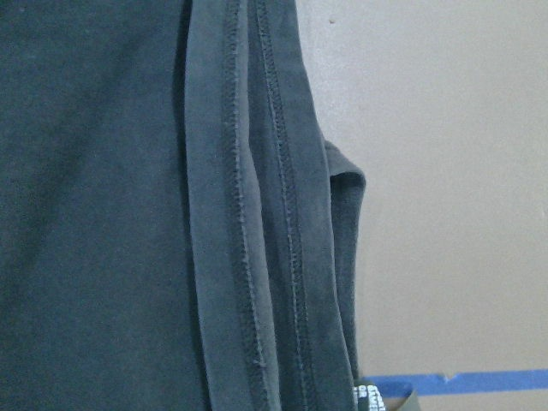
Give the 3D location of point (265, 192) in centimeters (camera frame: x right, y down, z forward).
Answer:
(-0.4, -0.5, 17.4)

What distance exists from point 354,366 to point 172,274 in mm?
90

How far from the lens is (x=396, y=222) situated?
0.20 meters

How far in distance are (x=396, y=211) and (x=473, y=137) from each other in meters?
0.07

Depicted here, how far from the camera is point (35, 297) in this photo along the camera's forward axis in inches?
5.71

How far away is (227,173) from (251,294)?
0.05 meters

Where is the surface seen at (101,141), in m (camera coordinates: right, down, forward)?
(-0.071, -0.026, 0.162)

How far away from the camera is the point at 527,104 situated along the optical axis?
0.792 feet

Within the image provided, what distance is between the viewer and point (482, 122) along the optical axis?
22.9 cm

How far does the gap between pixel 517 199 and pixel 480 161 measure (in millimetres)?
31

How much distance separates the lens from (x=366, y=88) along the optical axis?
8.38 inches

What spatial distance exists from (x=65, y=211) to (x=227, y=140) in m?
0.07

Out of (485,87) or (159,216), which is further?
(485,87)

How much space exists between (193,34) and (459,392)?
21.3 cm

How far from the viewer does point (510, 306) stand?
0.21 m

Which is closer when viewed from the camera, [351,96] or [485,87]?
[351,96]

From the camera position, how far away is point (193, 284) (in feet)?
0.53

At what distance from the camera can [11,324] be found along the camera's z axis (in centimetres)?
14.2

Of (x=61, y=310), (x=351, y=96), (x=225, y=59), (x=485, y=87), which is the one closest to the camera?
(x=61, y=310)

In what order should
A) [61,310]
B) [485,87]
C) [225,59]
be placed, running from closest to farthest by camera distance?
[61,310] → [225,59] → [485,87]

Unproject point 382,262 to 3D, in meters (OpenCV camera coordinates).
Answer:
(0.053, 0.029, 0.197)

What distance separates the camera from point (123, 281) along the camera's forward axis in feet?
0.50

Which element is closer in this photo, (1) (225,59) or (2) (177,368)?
(2) (177,368)
